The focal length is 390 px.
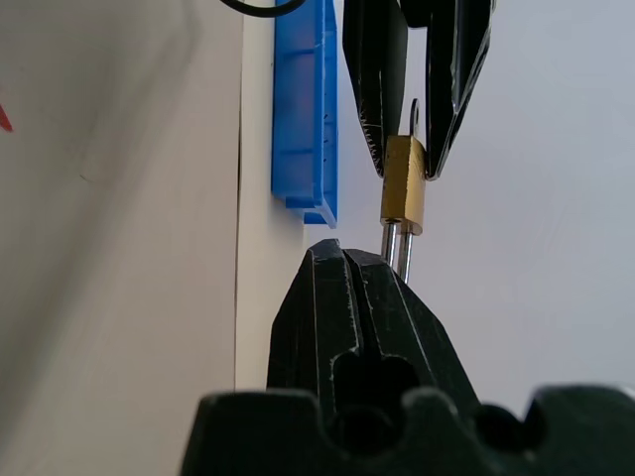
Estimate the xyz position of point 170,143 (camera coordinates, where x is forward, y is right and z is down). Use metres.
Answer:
(0.219, -0.080, -0.053)

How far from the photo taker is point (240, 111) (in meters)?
0.34

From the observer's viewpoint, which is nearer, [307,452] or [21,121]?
[307,452]

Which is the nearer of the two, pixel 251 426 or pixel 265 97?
pixel 251 426

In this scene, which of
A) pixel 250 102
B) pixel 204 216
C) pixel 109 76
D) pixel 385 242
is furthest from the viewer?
pixel 250 102

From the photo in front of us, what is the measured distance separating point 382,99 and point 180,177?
146 mm

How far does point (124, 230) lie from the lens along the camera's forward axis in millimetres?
177

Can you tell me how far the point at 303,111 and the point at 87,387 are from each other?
36.6 centimetres

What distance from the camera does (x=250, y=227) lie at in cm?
37.6

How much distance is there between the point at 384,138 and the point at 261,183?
30.6cm

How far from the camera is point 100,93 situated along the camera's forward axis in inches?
6.36

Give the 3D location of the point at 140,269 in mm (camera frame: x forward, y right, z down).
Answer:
(189, -84, 15)

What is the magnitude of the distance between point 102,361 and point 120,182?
7.7 cm

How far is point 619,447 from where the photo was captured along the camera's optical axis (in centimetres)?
4.4

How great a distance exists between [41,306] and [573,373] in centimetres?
77.2

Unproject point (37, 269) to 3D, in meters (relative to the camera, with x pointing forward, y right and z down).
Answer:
(0.128, -0.092, 0.010)

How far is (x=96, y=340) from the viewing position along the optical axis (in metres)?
0.16

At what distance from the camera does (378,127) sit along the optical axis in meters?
0.12

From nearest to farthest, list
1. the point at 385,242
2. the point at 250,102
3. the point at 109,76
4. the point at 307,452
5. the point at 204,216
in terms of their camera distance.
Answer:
the point at 307,452
the point at 385,242
the point at 109,76
the point at 204,216
the point at 250,102

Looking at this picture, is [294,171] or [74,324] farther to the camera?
[294,171]

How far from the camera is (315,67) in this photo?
1.466ft

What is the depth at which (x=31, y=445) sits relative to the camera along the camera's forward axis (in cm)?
12.6

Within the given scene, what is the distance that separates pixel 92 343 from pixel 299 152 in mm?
328
